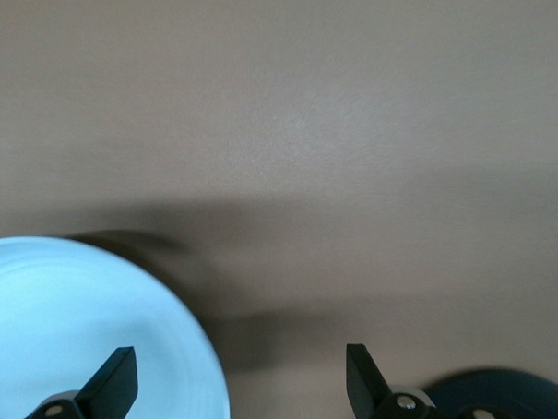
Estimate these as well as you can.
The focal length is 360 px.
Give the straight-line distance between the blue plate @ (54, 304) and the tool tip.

Approximately 12.8 cm.

